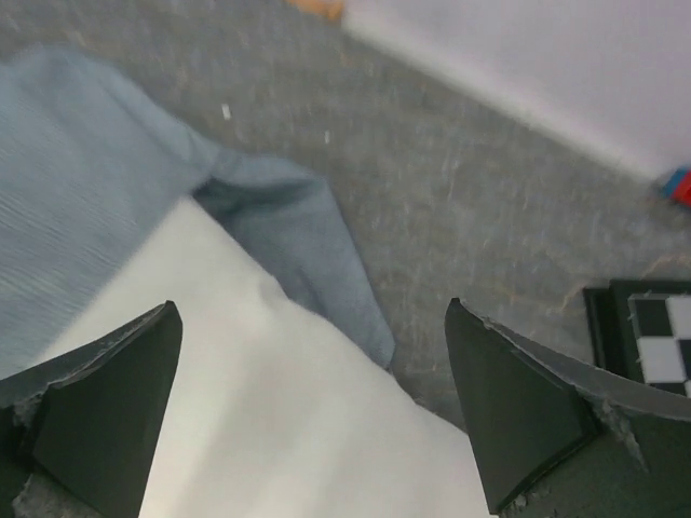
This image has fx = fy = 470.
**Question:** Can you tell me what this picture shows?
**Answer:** Two dark gripper fingers are over a white cloth-like item and a blue-grey cloth on a grey surface, with part of a black-and-white checkered object at the right.

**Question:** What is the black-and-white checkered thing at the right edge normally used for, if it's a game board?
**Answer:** Playing chess or checkers

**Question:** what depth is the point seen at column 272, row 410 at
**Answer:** 0.203 m.

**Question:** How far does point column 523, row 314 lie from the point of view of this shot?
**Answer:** 0.432 m.

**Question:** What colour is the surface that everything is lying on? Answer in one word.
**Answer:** Grey

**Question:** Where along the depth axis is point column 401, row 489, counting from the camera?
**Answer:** 0.207 m.

